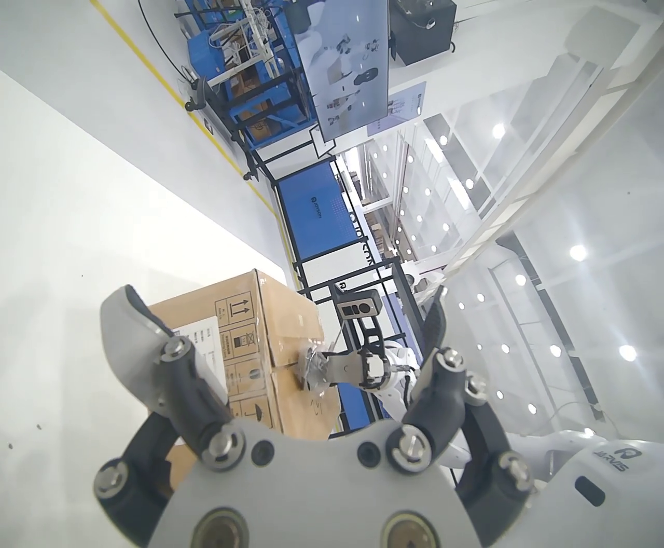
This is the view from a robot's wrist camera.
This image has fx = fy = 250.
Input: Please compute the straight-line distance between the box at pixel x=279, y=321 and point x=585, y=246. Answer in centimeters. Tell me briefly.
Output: About 508.0 cm apart.
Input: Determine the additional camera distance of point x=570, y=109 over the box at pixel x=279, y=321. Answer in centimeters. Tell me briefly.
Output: My estimate is 263.0 cm.
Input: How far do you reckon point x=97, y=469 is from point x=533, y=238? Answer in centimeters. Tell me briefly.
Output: Just about 573.2 cm.
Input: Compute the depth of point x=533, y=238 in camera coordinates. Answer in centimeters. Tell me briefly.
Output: Depth: 419.8 cm.
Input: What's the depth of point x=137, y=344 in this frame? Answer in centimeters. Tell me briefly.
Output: About 7.9 cm.
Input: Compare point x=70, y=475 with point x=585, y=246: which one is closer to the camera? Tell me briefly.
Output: That would be point x=70, y=475.
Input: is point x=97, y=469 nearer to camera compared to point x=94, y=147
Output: yes
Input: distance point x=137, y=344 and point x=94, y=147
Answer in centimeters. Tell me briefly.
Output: I'd say 38.5 cm.
